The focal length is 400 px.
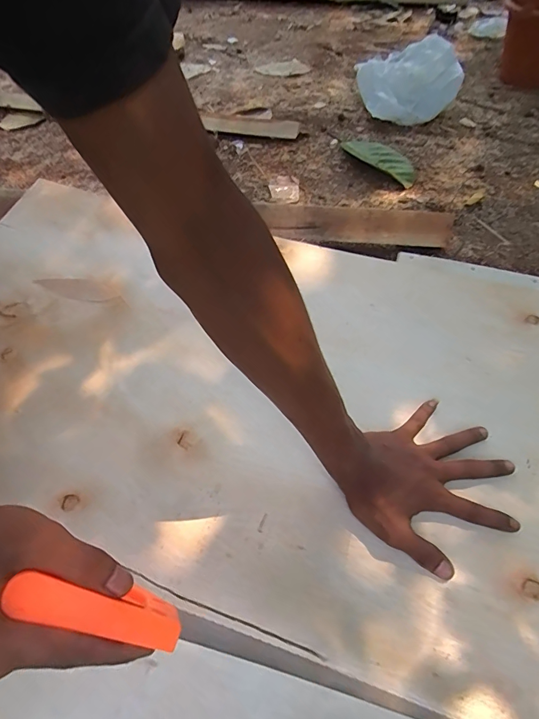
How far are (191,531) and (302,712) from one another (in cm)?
17.5

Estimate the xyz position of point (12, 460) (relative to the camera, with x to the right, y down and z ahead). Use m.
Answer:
(-0.294, 0.116, 0.459)

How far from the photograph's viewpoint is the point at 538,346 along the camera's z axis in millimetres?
509

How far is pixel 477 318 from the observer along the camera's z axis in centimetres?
54.7

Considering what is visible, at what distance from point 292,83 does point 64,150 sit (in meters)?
0.66

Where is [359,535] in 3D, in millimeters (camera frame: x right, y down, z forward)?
(88, 172, 392)

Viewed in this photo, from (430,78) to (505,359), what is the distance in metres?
0.83

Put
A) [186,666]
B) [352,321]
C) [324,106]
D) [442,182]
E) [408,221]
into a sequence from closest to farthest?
[186,666] < [352,321] < [408,221] < [442,182] < [324,106]

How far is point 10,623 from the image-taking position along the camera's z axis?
208 millimetres

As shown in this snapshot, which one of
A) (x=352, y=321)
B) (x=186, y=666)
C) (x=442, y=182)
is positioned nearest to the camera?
(x=186, y=666)

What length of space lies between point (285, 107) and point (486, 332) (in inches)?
34.41

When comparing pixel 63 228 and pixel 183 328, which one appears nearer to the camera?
pixel 183 328

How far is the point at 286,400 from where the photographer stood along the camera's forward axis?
0.34m

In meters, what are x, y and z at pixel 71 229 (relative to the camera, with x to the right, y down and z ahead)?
(-0.327, -0.214, 0.661)

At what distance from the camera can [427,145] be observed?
3.088 feet

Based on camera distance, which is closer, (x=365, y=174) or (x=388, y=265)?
(x=388, y=265)

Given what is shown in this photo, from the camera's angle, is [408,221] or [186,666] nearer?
[186,666]

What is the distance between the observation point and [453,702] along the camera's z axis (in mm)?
321

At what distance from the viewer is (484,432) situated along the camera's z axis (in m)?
0.44

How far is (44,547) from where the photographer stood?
0.763 feet

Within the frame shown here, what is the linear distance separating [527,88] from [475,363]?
112.3cm

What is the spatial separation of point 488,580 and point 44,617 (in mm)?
360

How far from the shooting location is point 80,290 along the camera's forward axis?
0.61 metres
